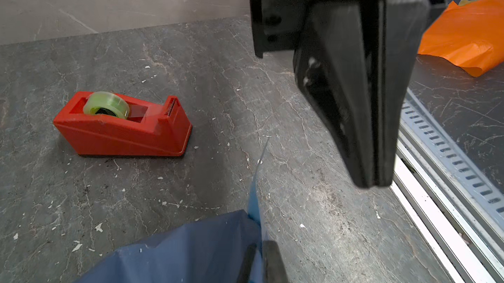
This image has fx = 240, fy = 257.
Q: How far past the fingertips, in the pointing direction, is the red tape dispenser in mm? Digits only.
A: 204
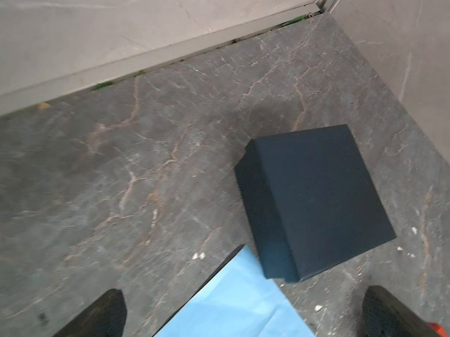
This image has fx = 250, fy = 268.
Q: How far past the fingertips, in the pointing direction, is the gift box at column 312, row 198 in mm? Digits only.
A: 139
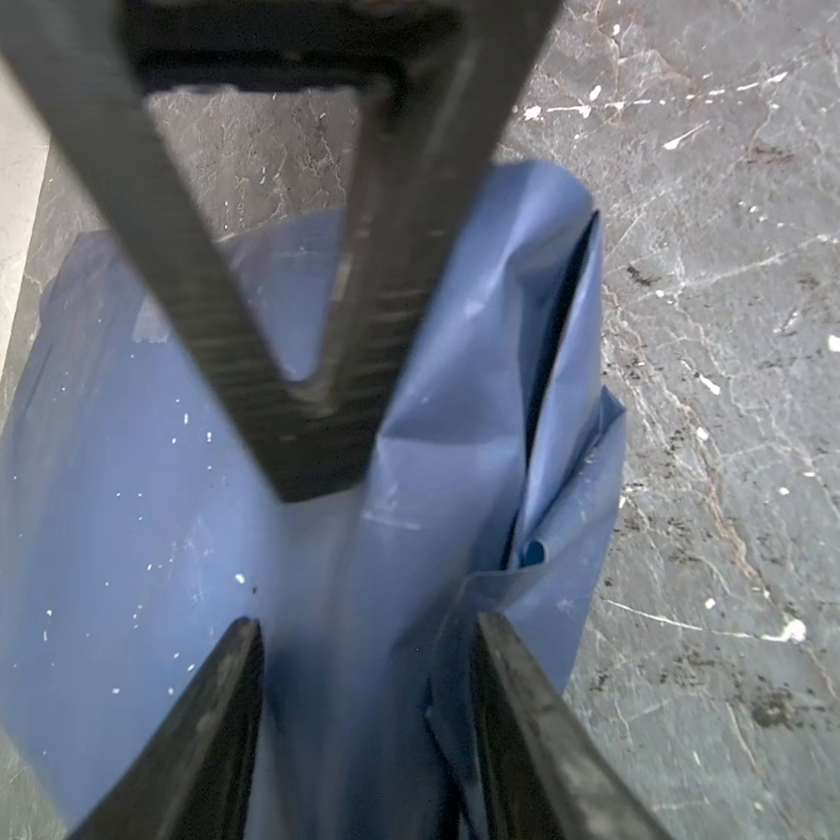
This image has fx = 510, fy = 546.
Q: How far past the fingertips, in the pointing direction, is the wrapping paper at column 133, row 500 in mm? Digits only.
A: 42
